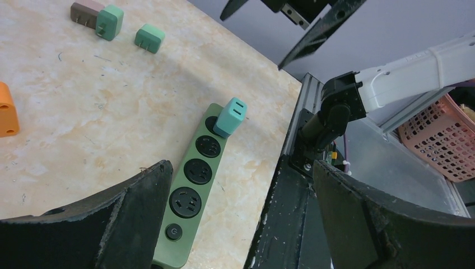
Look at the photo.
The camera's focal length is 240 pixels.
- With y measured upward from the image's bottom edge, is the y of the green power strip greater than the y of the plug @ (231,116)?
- No.
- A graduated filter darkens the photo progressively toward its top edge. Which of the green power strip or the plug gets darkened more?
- The plug.
